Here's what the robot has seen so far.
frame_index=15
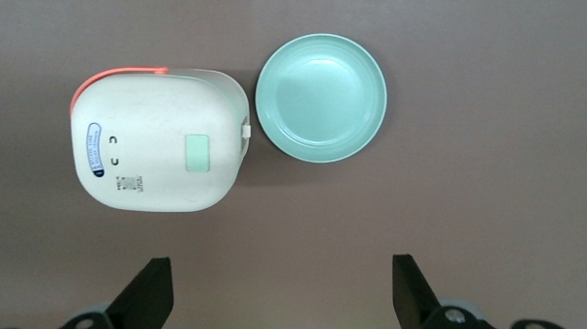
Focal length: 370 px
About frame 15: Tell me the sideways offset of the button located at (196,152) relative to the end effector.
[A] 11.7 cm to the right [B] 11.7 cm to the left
B
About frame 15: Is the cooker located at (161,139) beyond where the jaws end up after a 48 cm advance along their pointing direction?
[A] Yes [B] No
B
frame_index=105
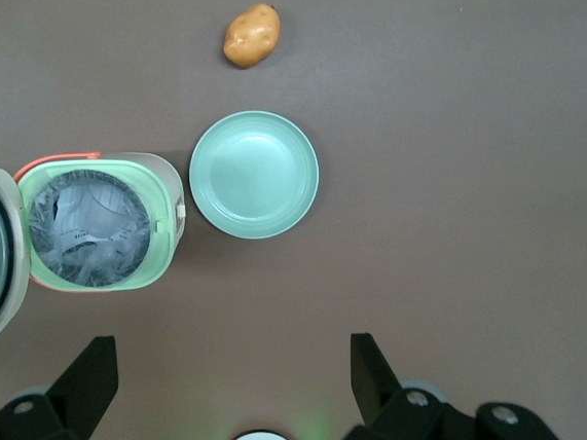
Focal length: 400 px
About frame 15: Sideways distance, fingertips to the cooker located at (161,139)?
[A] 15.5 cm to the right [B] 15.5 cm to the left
B
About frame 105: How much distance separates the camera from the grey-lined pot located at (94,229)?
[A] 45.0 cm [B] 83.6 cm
A
